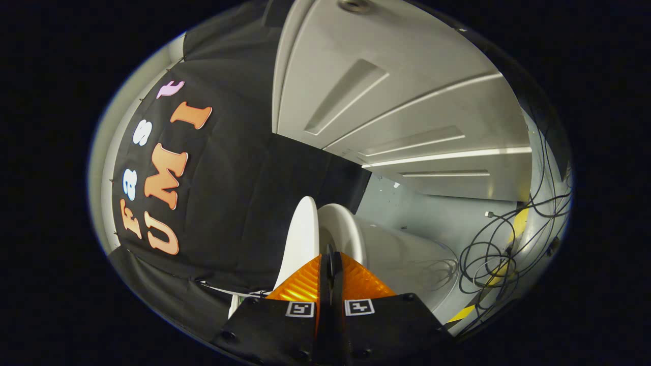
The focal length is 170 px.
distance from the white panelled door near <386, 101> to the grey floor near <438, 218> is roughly 0.544 metres
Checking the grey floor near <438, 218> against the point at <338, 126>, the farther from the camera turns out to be the grey floor near <438, 218>.
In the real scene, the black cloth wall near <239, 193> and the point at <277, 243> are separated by 0.466 metres, point to point.
